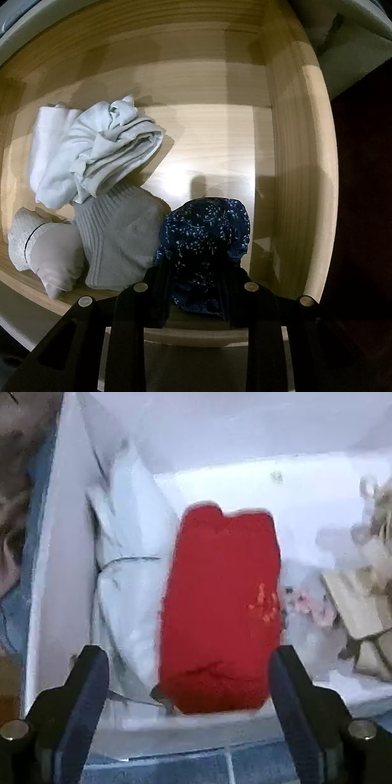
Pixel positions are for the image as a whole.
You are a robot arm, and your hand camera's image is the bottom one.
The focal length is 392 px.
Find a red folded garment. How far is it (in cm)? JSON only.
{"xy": [219, 607], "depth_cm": 18.9}
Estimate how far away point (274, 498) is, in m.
0.314
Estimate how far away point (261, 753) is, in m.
0.203
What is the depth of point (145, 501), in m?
0.257
